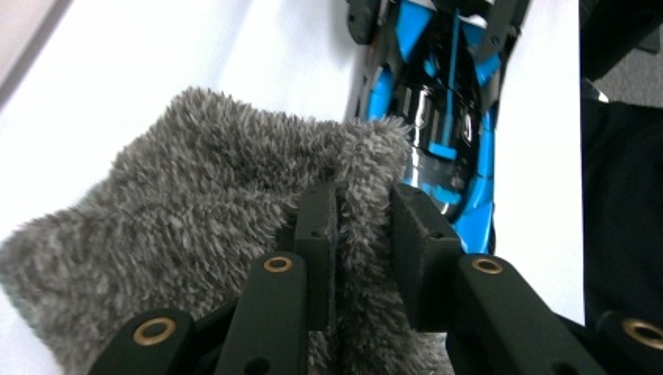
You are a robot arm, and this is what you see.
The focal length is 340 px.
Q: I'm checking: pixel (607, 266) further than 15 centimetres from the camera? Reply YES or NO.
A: YES
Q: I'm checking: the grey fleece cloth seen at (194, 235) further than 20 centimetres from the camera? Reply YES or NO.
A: NO
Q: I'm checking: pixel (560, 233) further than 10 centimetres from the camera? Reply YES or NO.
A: YES
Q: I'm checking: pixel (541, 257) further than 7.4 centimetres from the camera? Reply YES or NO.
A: YES
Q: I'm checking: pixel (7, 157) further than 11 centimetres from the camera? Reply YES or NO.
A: YES
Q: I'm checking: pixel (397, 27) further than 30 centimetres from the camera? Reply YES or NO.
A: NO
